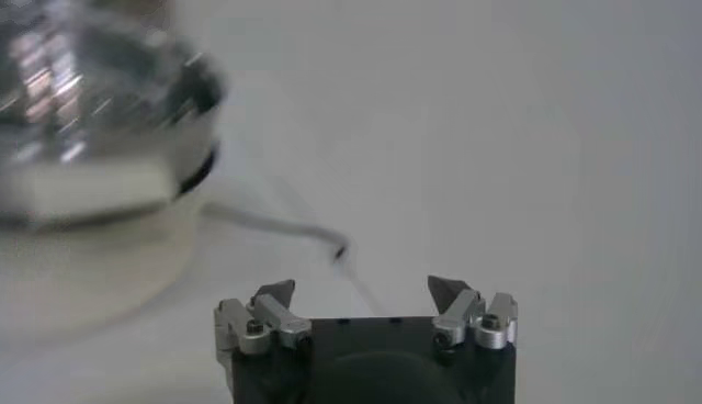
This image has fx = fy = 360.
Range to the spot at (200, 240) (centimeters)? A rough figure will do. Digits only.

49

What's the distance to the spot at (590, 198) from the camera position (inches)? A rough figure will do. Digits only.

11

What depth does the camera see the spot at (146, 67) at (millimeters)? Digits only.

405

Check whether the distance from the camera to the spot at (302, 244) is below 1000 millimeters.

Yes

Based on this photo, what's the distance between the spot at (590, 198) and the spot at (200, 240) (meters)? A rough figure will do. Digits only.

0.45

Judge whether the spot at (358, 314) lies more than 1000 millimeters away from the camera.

No

